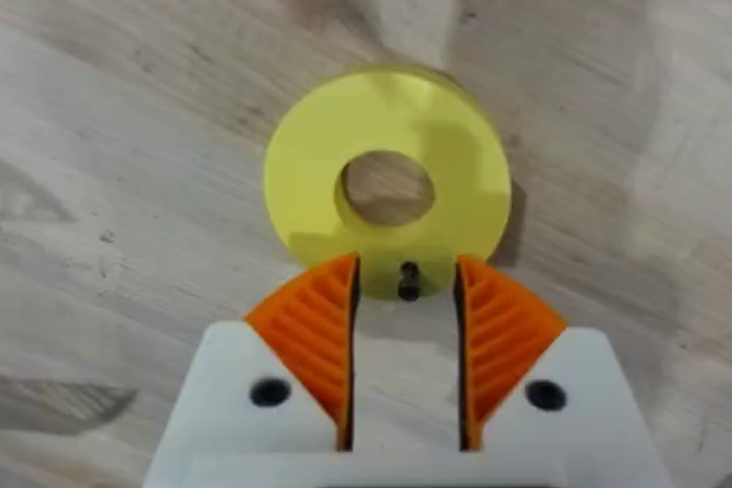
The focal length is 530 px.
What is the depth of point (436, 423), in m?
0.269
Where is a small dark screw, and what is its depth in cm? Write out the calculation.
Position in the image: (411, 280)
Endpoints: (409, 261), (409, 300)
Span in the image = 300 - 261 = 39 px
Real span ~ 1.6 cm
Depth = focal length * real span / span in the image = 530 * 1.6 / 39 = 21.7 cm
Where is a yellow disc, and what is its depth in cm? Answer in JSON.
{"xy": [389, 180], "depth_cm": 20.3}
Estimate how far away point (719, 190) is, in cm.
19.4
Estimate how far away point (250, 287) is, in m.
0.238
